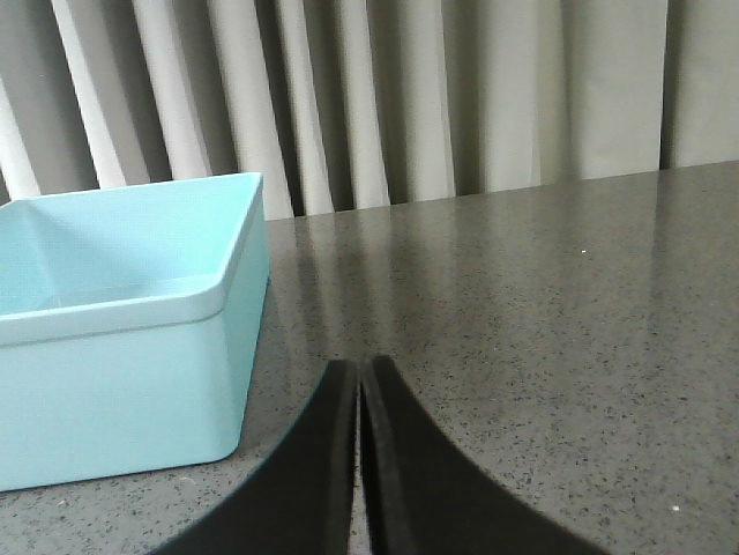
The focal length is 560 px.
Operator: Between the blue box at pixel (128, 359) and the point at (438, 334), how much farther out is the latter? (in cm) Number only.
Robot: 14.4
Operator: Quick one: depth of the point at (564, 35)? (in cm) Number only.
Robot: 74.0
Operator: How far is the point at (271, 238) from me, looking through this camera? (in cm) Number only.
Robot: 68.5
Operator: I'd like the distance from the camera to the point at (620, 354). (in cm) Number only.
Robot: 36.9
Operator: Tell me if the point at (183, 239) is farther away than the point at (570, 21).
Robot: No.
